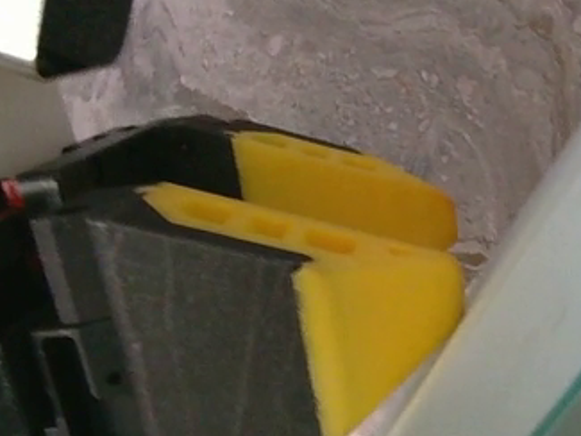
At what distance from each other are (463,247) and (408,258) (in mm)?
104

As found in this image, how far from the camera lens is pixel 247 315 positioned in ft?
0.397

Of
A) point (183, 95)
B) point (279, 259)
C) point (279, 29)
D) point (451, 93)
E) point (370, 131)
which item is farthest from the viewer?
point (183, 95)

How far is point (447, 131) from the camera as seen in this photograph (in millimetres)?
244

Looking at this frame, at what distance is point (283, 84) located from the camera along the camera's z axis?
1.082 ft

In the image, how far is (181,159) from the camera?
0.626ft

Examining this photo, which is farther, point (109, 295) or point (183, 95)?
point (183, 95)

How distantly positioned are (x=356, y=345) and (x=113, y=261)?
0.043 meters

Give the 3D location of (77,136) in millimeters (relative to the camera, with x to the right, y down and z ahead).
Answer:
(-144, -56, 511)

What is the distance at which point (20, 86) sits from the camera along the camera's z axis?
17.3 cm

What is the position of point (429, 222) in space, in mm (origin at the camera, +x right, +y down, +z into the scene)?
(37, 1, 182)

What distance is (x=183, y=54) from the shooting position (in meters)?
0.414

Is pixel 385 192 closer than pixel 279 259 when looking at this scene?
No

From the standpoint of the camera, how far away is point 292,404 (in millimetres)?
125

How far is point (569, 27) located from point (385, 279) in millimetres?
134

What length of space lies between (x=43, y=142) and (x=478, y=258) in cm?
13.1

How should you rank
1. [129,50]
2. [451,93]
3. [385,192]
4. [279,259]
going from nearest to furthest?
[279,259]
[385,192]
[451,93]
[129,50]

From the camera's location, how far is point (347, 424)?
0.124 meters

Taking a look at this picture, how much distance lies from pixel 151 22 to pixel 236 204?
346 millimetres

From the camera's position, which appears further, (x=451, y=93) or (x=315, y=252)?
(x=451, y=93)

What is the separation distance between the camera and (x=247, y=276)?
0.119 m

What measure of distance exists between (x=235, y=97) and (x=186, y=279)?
251 millimetres

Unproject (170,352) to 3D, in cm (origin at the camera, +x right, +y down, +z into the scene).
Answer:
(-2.0, 2.4, 12.5)
